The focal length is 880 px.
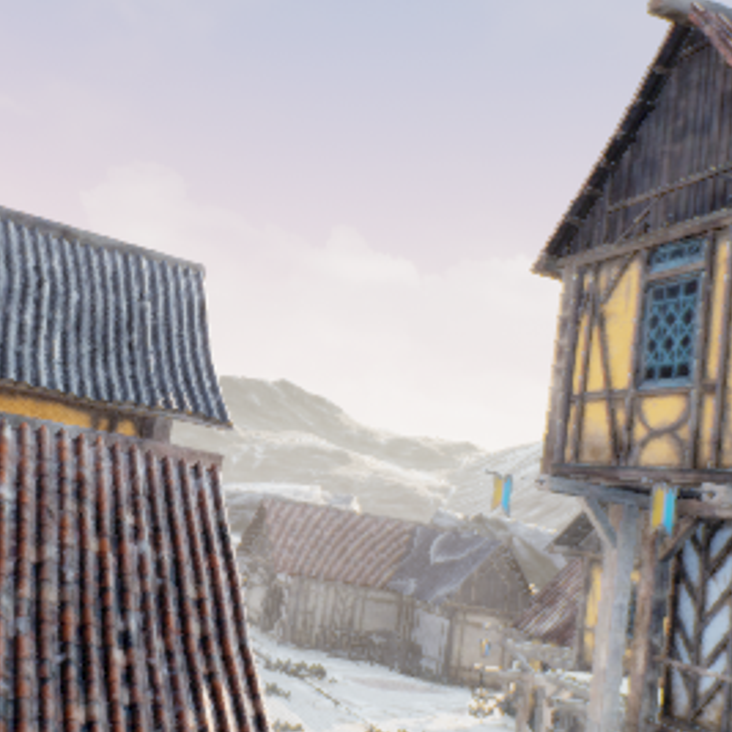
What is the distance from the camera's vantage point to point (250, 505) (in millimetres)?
58148

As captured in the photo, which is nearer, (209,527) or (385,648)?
(209,527)

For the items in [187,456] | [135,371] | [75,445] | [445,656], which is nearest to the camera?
[75,445]

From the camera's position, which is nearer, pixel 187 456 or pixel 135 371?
pixel 187 456

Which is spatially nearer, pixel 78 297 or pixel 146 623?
pixel 146 623

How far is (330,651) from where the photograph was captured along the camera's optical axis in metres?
36.6

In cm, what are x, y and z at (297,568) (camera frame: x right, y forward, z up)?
(-321, 3811, -877)

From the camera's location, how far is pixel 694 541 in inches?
499

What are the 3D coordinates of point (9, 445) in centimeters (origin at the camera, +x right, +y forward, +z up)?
(-378, 876, -85)

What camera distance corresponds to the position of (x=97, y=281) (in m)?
14.4

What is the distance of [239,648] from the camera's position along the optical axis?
8.89 m

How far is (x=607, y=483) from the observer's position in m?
11.8

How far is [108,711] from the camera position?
7.54m

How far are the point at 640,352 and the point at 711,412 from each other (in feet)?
4.56

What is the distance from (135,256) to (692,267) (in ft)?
29.9

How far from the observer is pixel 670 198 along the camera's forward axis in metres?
11.8

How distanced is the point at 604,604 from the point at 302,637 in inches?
1082

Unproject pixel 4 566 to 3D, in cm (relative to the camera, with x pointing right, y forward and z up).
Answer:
(-342, 782, -189)

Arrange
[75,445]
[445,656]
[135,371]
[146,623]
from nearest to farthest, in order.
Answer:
1. [146,623]
2. [75,445]
3. [135,371]
4. [445,656]

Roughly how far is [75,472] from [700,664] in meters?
8.37

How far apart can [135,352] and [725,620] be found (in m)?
9.04

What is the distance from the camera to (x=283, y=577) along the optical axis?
1537 inches

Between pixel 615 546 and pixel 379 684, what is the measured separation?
2267 cm
